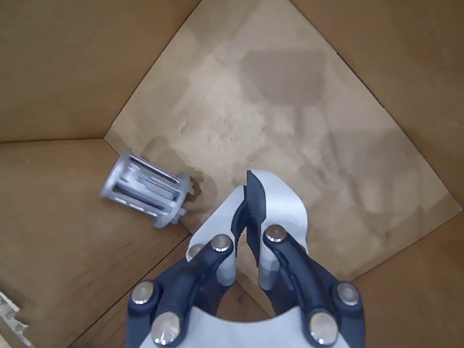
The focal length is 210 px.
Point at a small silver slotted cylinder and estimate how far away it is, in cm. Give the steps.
Pixel: (146, 189)
Edges: (112, 168), (183, 207)
Span in the image = sqrt((183 - 112)^2 + (207 - 168)^2) = 81 px
Physical span ≈ 6.1 cm
Depth = focal length * physical span / span in the image = 210 * 6.1 / 81 = 15.8 cm
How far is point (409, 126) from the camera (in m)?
0.16
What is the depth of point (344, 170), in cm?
19.2
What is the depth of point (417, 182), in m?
0.18
